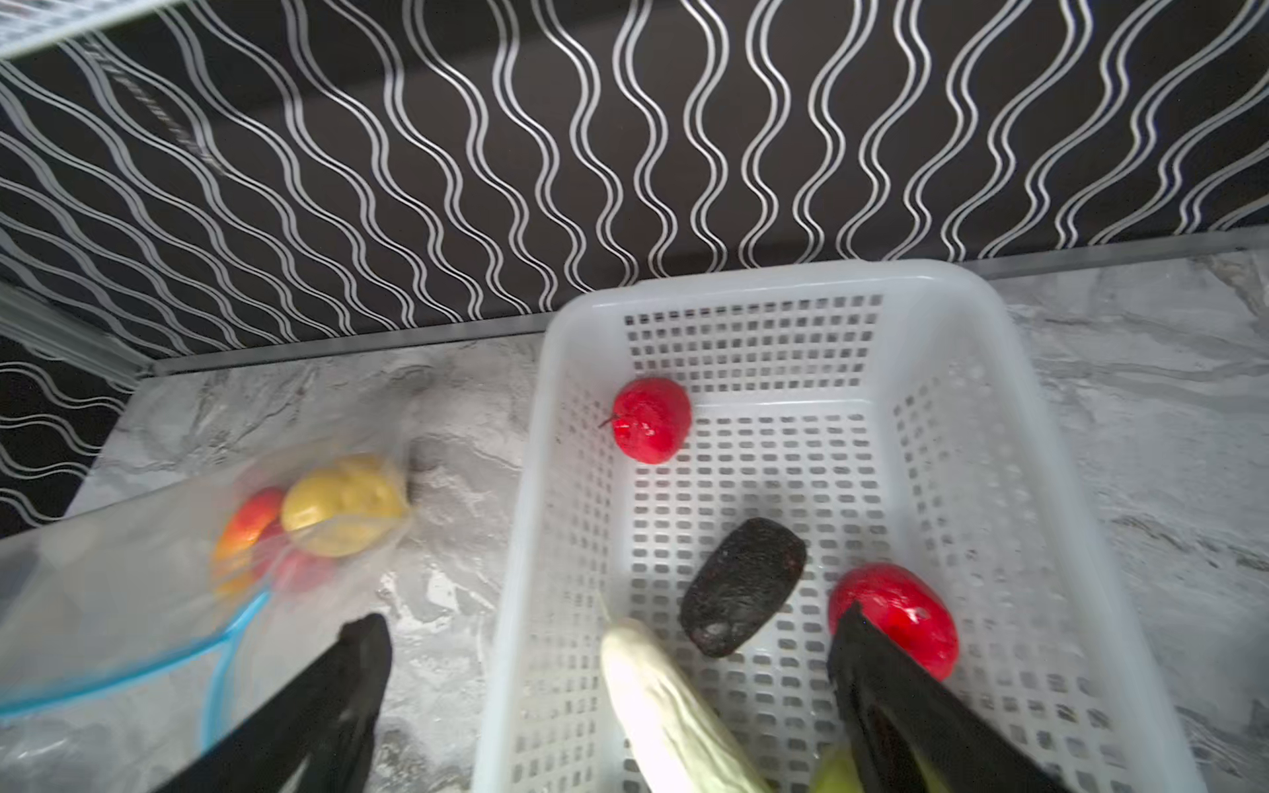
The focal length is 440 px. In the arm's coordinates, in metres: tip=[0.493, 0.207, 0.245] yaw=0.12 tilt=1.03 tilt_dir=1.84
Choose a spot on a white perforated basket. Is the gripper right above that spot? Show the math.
White perforated basket: pixel (874, 431)
Where the gripper would land: (689, 657)
Error right in the image ≈ 0.146 m
Error up in the image ≈ 0.131 m
Image right, in the arm's axes = (cos(yaw), sin(yaw)) = (cos(0.12), sin(0.12)) = (0.993, 0.120)
Image up, in the arm's axes = (-sin(yaw), cos(yaw)) = (-0.120, 0.993)
Move = error right × image right + error up × image up = 0.146 × (0.993, 0.120) + 0.131 × (-0.120, 0.993) = (0.129, 0.148) m
Target = tip + move = (0.493, 0.207) + (0.129, 0.148) = (0.622, 0.355) m
Distance to move = √(0.129² + 0.148²) = 0.196 m
Lined up (within 0.02 m)? 0.196 ≥ 0.02, so no
